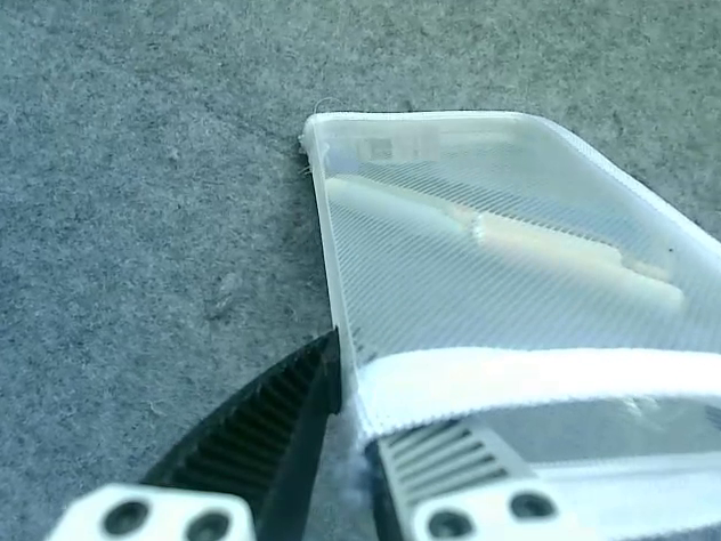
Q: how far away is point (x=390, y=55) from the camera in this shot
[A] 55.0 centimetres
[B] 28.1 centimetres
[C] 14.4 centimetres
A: [B] 28.1 centimetres
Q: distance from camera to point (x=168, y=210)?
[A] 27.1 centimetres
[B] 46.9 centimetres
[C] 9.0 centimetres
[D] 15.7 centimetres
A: [A] 27.1 centimetres
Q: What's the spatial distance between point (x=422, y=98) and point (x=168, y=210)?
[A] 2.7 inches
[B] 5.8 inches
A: [B] 5.8 inches
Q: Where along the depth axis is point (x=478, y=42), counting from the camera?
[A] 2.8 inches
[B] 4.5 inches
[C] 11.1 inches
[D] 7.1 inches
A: [C] 11.1 inches
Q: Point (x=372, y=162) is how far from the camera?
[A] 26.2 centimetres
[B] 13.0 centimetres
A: [A] 26.2 centimetres
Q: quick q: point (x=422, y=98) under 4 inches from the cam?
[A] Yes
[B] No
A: [B] No
